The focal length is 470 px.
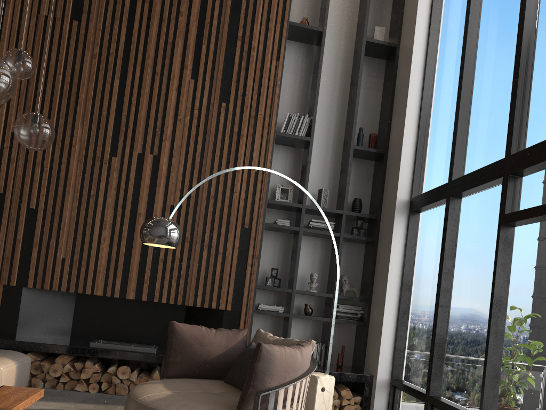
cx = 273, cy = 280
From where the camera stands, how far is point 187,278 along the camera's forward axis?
5215 millimetres

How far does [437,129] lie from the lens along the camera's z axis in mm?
5128

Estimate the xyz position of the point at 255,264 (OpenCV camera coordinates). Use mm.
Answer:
(-197, -188, 5317)

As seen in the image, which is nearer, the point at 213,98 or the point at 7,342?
the point at 7,342

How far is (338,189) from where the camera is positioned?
6.01 meters

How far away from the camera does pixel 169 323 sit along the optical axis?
4.19 m

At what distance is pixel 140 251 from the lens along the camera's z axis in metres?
5.13

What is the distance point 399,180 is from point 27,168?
4.07m

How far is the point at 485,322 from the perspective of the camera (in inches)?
151

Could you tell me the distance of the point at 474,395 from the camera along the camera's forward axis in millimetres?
3869

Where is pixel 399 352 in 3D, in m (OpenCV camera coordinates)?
(1.42, 0.80, 5.25)

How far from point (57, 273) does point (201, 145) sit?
2092 mm

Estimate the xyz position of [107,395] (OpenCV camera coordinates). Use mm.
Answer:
(-1701, 1182, 4811)

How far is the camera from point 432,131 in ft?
17.2

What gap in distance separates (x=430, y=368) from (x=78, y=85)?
471 centimetres

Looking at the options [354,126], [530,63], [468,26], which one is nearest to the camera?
[530,63]

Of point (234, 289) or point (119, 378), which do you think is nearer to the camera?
point (119, 378)

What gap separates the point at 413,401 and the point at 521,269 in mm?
19863

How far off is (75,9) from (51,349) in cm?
367

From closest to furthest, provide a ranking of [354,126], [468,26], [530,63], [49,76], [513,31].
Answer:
[530,63] < [513,31] < [468,26] < [49,76] < [354,126]

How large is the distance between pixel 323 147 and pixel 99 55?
9.18ft

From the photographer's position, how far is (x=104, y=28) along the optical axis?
16.8 feet

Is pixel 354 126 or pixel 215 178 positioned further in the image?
pixel 354 126
